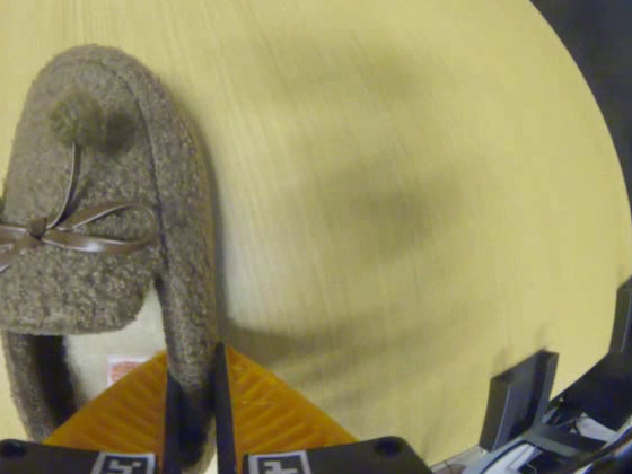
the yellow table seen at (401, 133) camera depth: 19.7 cm
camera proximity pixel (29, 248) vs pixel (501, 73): pixel (29, 248)
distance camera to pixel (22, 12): 15.6 cm
